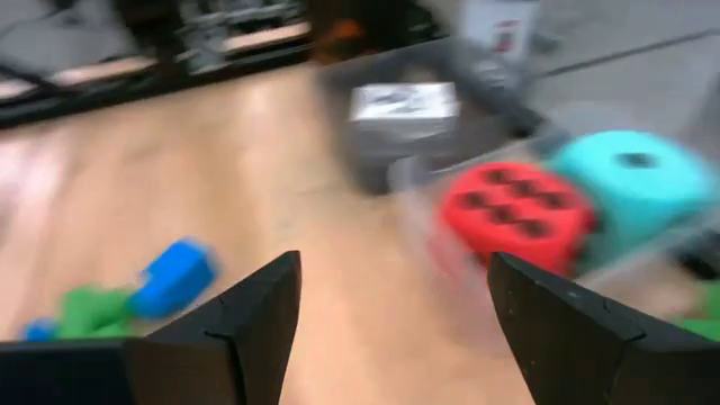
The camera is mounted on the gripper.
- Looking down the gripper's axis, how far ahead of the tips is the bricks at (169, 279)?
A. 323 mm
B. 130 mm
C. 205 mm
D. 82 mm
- B. 130 mm
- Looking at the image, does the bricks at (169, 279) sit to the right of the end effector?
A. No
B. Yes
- A. No
